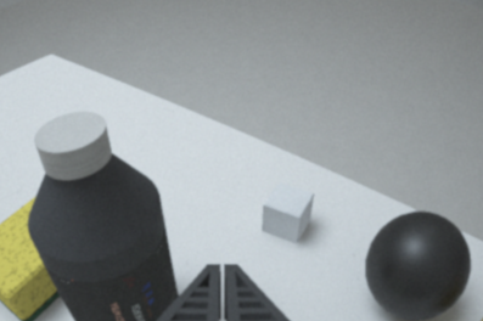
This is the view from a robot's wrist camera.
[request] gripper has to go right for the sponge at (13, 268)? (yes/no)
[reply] No
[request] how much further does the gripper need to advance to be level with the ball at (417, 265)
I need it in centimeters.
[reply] Close to 4.3 cm.
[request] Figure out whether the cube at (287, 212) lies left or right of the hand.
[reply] I'm going with right.
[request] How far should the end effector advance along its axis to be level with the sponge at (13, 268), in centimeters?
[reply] 7.6 cm or so.
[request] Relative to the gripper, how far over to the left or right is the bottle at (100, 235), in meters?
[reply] Roughly 0.048 m to the left for the bottle at (100, 235).
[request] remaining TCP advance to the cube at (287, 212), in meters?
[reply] About 0.124 m, forward only.
